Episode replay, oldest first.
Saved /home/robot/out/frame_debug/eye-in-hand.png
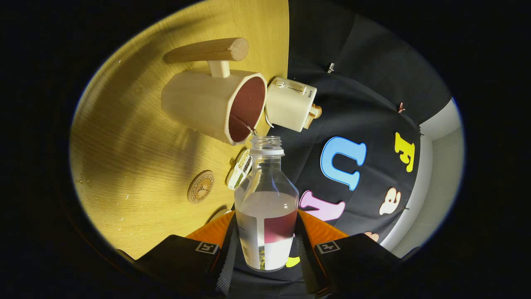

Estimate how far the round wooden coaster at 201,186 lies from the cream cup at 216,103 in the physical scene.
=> The cream cup at 216,103 and the round wooden coaster at 201,186 sit about 0.244 m from each other.
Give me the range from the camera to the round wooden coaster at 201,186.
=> The distance between the camera and the round wooden coaster at 201,186 comes out to 0.260 m.
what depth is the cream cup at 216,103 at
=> Along the camera's viewing axis, the cream cup at 216,103 is 0.077 m out.
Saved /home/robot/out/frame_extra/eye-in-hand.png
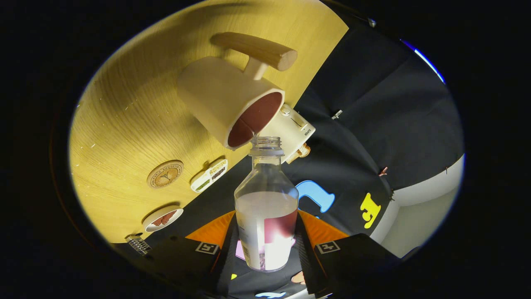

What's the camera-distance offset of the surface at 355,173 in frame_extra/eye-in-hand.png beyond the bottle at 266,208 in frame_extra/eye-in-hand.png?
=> The camera's distance to the surface at 355,173 in frame_extra/eye-in-hand.png is greater than its distance to the bottle at 266,208 in frame_extra/eye-in-hand.png by 0.851 m.
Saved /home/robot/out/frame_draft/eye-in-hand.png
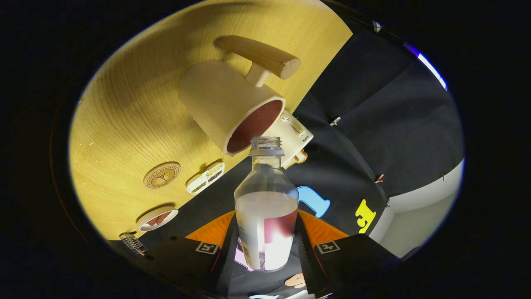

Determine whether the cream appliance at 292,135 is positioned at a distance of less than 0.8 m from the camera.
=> Yes
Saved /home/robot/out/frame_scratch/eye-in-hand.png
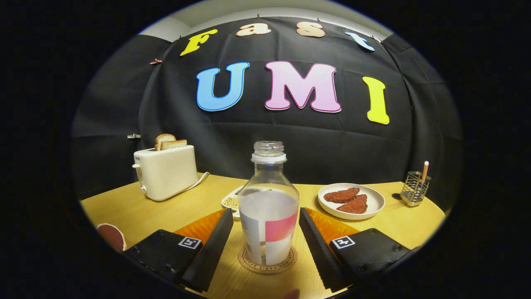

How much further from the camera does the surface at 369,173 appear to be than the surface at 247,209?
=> The additional distance from the camera to the surface at 369,173, beyond the surface at 247,209, is 0.423 m.
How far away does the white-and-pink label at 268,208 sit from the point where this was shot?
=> Relative to the camera, the white-and-pink label at 268,208 sits at a depth of 0.105 m.
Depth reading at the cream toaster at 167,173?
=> From the look of it, the cream toaster at 167,173 is 0.312 m from the camera.
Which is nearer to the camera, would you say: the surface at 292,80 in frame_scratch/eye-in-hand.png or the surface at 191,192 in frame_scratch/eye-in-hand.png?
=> For the surface at 292,80 in frame_scratch/eye-in-hand.png versus the surface at 191,192 in frame_scratch/eye-in-hand.png, closer to the camera is the surface at 191,192 in frame_scratch/eye-in-hand.png.
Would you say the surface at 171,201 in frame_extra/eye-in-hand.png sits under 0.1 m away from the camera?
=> No
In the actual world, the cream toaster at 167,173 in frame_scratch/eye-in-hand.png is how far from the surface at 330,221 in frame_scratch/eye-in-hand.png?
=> The cream toaster at 167,173 in frame_scratch/eye-in-hand.png and the surface at 330,221 in frame_scratch/eye-in-hand.png are 0.411 m apart.
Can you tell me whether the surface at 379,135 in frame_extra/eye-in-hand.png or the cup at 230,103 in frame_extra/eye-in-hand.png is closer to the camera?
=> Of the surface at 379,135 in frame_extra/eye-in-hand.png and the cup at 230,103 in frame_extra/eye-in-hand.png, the shallower in depth is the cup at 230,103 in frame_extra/eye-in-hand.png.
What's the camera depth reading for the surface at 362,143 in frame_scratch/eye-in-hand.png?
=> From the look of it, the surface at 362,143 in frame_scratch/eye-in-hand.png is 0.518 m from the camera.
